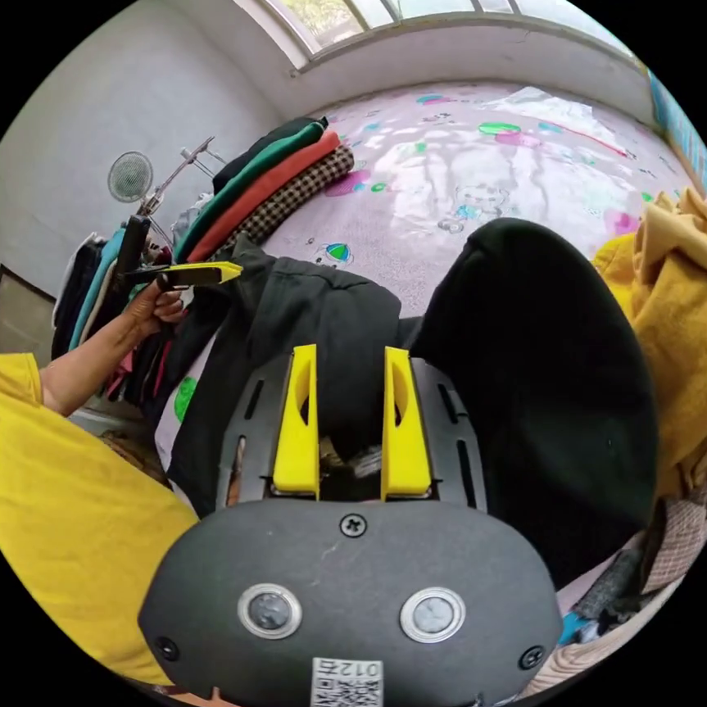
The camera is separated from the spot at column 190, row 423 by 407 mm.
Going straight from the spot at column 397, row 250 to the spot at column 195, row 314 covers 514 mm.
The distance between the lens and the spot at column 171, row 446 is 481 mm.
